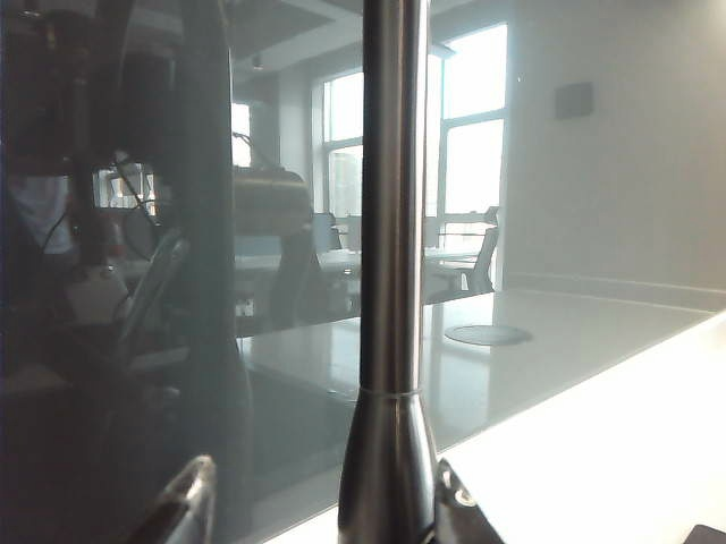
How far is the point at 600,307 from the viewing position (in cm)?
55.3

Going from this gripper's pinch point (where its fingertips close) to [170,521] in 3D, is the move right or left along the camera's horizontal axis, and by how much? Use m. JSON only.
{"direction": "left", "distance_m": 0.021}

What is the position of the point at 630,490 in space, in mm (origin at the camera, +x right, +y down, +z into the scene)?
(205, 173, 412)

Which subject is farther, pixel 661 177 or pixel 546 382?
pixel 661 177

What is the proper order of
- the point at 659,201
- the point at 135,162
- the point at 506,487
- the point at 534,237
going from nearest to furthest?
1. the point at 135,162
2. the point at 506,487
3. the point at 534,237
4. the point at 659,201

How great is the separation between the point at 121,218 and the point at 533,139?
33.7 centimetres

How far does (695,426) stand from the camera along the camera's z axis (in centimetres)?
54.0

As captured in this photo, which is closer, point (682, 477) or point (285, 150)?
point (285, 150)

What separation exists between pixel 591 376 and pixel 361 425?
1.413 feet

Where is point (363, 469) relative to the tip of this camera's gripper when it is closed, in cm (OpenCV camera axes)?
(0.6, 3.2, 8.9)

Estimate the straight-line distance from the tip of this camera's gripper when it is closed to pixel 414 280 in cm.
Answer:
9.7

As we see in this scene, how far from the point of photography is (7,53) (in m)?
0.17

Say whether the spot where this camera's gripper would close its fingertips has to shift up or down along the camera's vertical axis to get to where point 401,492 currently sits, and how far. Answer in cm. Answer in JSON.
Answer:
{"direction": "down", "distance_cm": 3.9}

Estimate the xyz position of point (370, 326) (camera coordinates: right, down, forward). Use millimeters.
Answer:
(-1, 19, 184)

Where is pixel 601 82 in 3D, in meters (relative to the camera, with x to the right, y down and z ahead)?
(0.226, -0.189, 0.511)

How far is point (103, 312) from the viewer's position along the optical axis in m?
0.20

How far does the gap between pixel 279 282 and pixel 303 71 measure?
105 millimetres

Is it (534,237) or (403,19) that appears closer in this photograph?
(403,19)

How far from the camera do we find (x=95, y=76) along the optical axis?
191 millimetres

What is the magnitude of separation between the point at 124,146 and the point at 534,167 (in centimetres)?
33.3

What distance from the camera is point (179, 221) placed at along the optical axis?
0.711 feet

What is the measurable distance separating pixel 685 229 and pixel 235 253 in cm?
71.7

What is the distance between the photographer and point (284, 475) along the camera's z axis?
0.877ft

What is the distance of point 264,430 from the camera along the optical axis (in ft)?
0.84

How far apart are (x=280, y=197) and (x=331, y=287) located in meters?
0.06

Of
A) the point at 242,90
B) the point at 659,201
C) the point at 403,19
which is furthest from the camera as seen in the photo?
the point at 659,201

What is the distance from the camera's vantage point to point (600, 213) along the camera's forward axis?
0.54 m
